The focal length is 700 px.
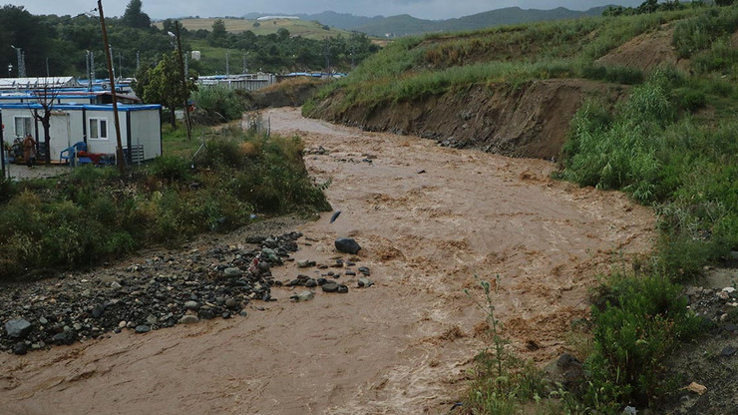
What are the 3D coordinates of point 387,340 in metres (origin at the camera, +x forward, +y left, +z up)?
(11.75, -0.31, -2.25)

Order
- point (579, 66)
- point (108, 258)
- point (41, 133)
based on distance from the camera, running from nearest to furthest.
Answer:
point (108, 258), point (41, 133), point (579, 66)

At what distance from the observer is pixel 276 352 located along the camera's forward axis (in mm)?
11362

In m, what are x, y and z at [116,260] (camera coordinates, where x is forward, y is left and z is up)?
(15.31, 5.55, -1.17)

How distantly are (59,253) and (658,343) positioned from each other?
459 inches

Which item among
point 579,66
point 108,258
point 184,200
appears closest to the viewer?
point 108,258

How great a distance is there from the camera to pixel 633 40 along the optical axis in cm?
3333

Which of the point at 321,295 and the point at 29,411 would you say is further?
the point at 321,295

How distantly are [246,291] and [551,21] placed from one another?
37720 mm

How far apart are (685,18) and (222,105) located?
26639 millimetres

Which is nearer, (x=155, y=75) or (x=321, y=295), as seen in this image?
(x=321, y=295)

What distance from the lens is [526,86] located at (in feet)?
100

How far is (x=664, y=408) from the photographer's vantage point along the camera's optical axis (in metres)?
8.29

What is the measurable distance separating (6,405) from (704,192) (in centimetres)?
1501

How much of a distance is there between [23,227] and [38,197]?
1.73m

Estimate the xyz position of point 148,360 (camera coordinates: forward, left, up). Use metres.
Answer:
(11.09, 3.51, -2.44)

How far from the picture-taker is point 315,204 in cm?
2064

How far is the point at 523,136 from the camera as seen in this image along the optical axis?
95.2 ft

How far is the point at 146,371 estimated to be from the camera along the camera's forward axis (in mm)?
10755

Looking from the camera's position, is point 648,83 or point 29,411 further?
point 648,83

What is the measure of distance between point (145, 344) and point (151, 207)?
5991 mm

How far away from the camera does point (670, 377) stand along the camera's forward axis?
8698 millimetres

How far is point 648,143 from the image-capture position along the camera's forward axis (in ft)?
71.6
